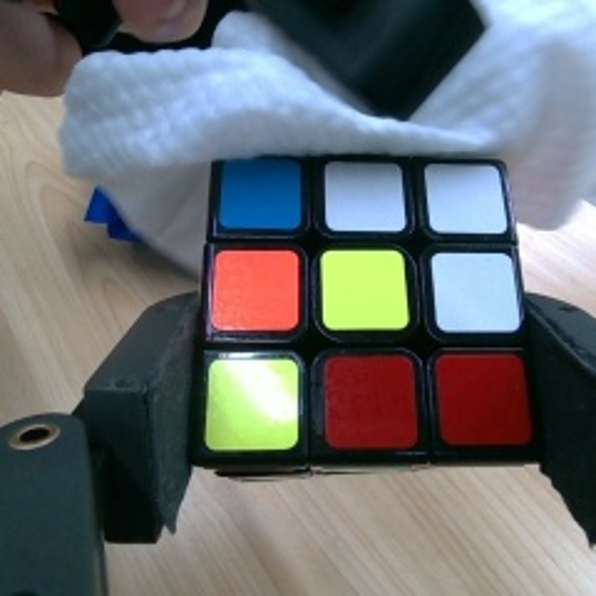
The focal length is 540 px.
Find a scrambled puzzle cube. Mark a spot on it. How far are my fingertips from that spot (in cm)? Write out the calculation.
Where the fingertips would meet: pixel (356, 329), depth ≈ 11.2 cm
Scrambled puzzle cube: pixel (361, 371), depth ≈ 8.7 cm
Ahead = object depth - fingertip depth = 8.7 - 11.2 = -2.5 cm
Right of the fingertips ≈ -0.1 cm
Down from the fingertips ≈ 0.5 cm
Distance = √(ahead² + right² + down²) = √((-2.5)² + (-0.1)² + 0.5²) = 2.6 cm
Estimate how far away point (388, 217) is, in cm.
9.5
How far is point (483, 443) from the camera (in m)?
0.085
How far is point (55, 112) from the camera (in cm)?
37.8
